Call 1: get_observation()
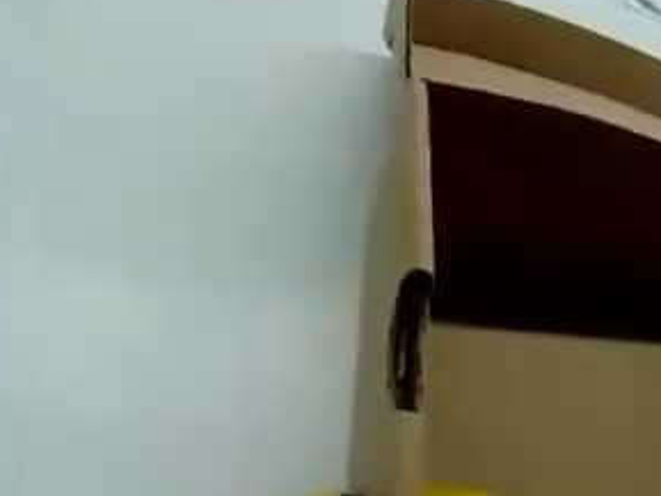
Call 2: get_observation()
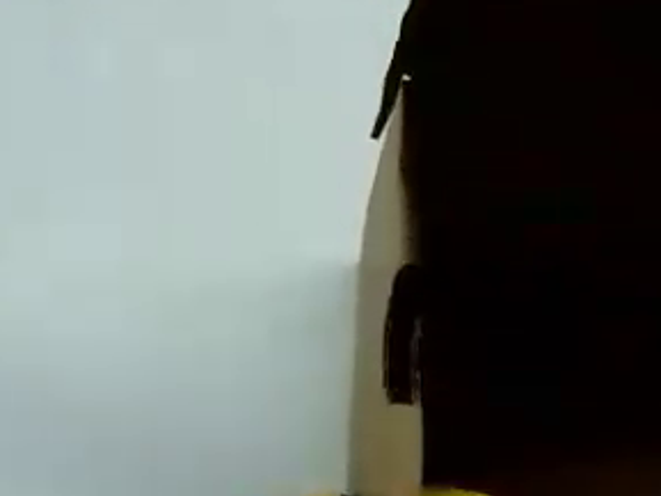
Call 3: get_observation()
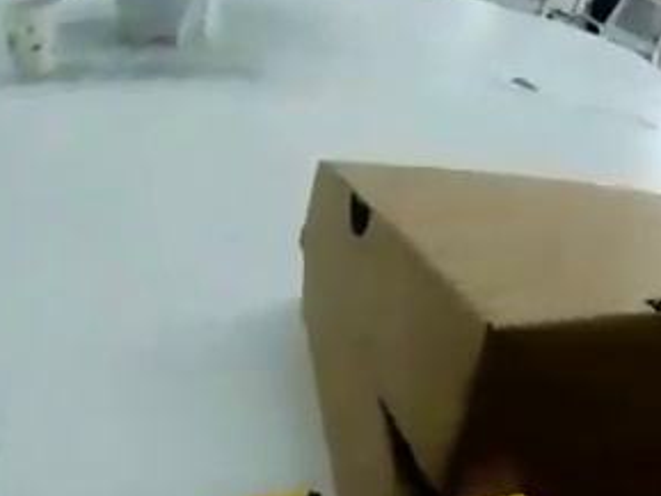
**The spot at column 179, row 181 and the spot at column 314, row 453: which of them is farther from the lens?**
The spot at column 179, row 181.

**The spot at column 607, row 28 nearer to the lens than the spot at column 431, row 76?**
Nope.

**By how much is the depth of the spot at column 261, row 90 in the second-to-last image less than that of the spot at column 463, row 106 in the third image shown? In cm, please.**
25.1 cm.

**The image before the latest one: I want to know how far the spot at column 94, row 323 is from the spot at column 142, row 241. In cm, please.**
4.2 cm.

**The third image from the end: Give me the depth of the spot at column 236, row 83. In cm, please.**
25.4 cm.

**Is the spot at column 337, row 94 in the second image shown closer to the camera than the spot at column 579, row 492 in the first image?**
Nope.

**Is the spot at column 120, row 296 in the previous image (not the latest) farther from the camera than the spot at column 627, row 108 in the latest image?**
Nope.

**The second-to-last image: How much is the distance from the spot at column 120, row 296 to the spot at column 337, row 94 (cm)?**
16.1 cm.

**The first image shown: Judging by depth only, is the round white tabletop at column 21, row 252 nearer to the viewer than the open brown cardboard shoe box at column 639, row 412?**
Nope.

